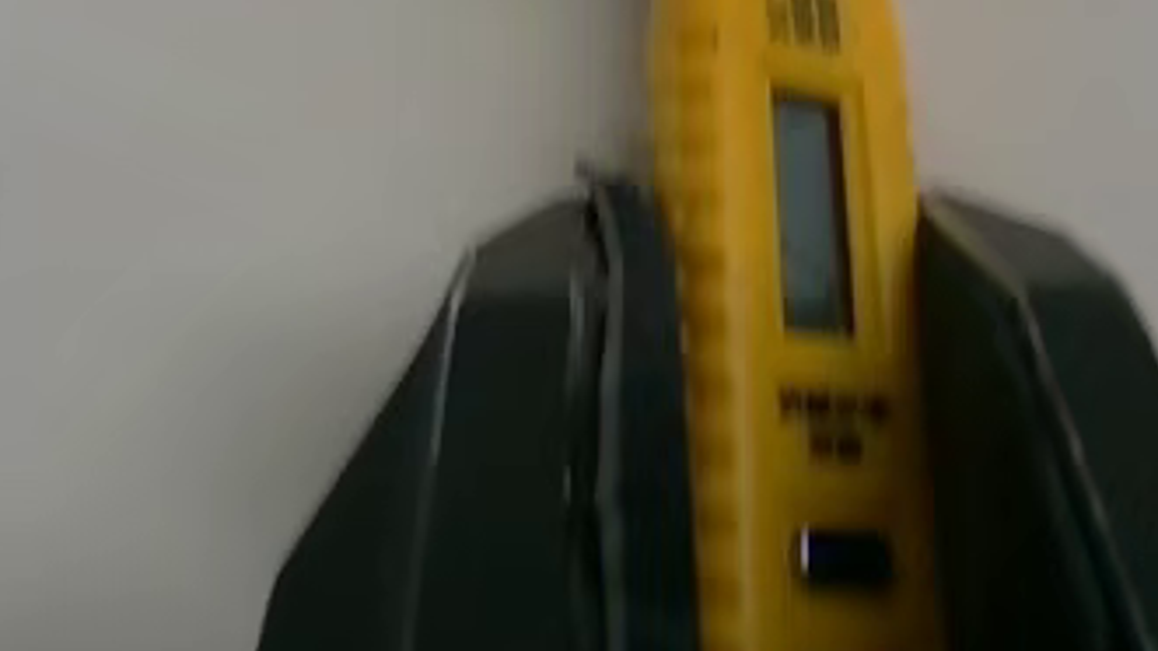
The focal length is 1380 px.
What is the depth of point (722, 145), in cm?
8.9
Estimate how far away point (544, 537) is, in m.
0.060
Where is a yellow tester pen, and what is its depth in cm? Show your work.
Location: (781, 225)
Opposite edges: (659, 188), (910, 171)
Size in the image = √((910 − 659)² + (188 − 171)²) = 252 px
Physical size ≈ 1.7 cm
Depth = focal length × physical size ÷ size in the image = 1380 × 1.7 ÷ 252 = 9.3 cm
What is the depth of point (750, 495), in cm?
8.0
